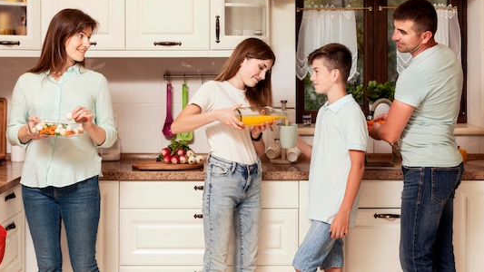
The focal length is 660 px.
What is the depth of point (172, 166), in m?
3.074
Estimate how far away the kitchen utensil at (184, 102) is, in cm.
349.6
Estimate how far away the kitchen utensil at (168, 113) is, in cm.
350.0
